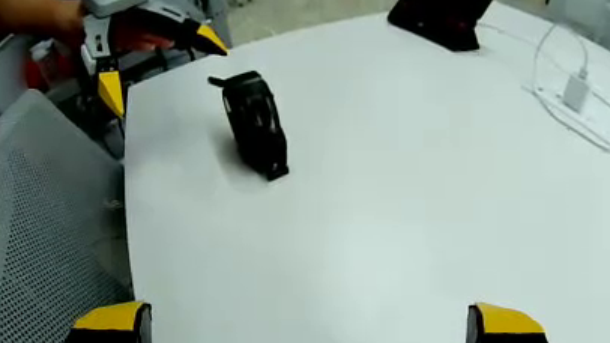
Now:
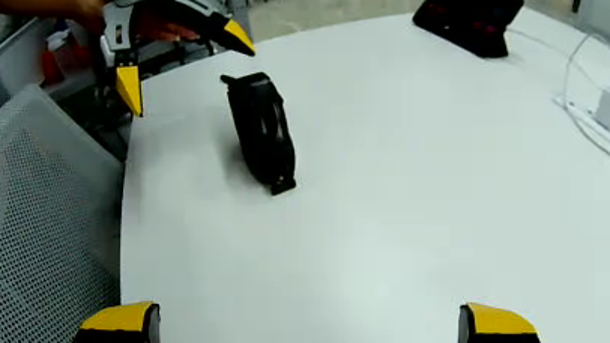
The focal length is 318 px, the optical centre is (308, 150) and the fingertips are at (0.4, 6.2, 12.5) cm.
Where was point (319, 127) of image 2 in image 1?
[306, 123]
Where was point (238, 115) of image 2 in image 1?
[232, 110]
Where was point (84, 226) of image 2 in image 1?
[88, 223]
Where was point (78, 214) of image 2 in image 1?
[82, 212]
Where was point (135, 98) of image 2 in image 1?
[119, 103]
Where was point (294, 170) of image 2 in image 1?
[286, 159]
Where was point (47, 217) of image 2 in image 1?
[51, 215]
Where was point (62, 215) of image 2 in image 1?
[66, 214]
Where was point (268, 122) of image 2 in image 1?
[263, 115]
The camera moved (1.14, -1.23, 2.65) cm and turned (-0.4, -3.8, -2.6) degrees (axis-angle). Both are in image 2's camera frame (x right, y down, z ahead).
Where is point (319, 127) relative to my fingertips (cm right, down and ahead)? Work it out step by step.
In image 1: (306, 123)
Lens distortion: small
With the camera's turn undone = (306, 123) rotated by (0.4, 3.8, 2.6) degrees = (328, 121)
Disparity in x = 328 - 319 = 9 px, too small to triangulate
Depth by eye ~ 35.6 cm
Right of the camera = (x - centre x) * depth / focal length = (319 - 308) * 35.6 / 318 = 1.2 cm
Down from the camera = (y - centre y) * depth / focal length = (127 - 150) * 35.6 / 318 = -2.6 cm
Offset = (right, down, depth) - fingertips = (1.2, -2.6, 35.6) - (0.4, 6.2, 12.5) = (0.8, -8.8, 23.1) cm
If I closed now, would that point be between the fingertips? no
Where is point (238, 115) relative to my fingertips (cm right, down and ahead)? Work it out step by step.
In image 1: (232, 110)
Lens distortion: small
With the camera's turn undone = (232, 110) rotated by (0.4, 3.8, 2.6) degrees = (256, 105)
Disparity in x = 256 - 238 = 18 px
Pixels from centre = 256 - 308 = -52 px
Depth = (focal length * move right - pixels from centre * move ahead) / disparity = (318 * 1.14 - (-52) * 2.65) / 18 = (362.52 - (-137.8)) / 18 = 500.32 / 18 = 27.8 cm
Right of the camera ~ -6.3 cm
Down from the camera ~ -3.2 cm
Offset = (right, down, depth) - fingertips = (-6.3, -3.2, 27.8) - (0.4, 6.2, 12.5) = (-6.7, -9.4, 15.3) cm
If I closed now, would that point be between the fingertips? no
